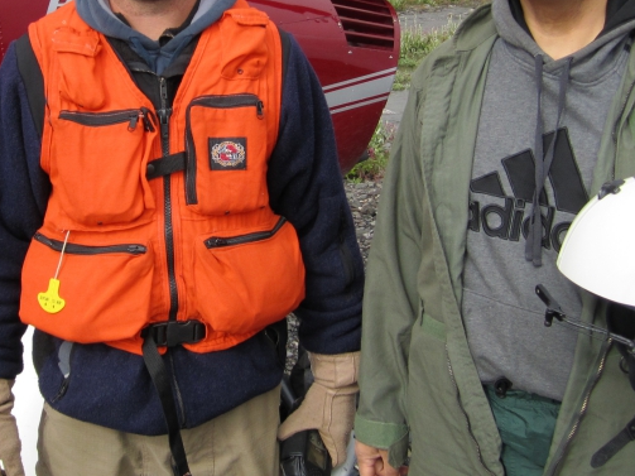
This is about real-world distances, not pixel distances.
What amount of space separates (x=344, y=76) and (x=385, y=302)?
2.48 m

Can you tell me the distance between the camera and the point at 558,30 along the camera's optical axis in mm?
1556

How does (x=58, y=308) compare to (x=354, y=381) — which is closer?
(x=58, y=308)

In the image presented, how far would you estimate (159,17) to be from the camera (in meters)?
1.68

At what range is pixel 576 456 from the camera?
1534 mm

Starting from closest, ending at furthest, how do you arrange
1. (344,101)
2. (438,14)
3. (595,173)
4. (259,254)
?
(595,173), (259,254), (344,101), (438,14)

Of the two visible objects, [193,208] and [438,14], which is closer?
[193,208]

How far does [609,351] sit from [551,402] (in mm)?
149

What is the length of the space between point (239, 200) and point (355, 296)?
410 millimetres

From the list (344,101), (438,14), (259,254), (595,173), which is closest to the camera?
(595,173)

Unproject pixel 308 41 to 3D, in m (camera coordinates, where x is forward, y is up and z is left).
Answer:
(3.85, 0.92, 0.04)

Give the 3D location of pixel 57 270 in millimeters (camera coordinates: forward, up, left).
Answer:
(1628, -66, 516)

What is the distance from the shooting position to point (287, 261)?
1772mm

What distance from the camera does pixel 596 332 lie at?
1.45 meters

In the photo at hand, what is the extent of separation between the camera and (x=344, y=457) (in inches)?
75.3

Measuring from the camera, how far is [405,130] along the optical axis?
66.9 inches

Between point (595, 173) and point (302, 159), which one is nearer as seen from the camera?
point (595, 173)

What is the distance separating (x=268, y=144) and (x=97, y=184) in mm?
370

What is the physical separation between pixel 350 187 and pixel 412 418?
5058 millimetres

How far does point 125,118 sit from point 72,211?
0.21m

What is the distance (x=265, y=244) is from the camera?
68.2 inches

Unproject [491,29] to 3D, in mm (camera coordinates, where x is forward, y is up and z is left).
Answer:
(1652, 413, -343)

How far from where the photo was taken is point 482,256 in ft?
5.20
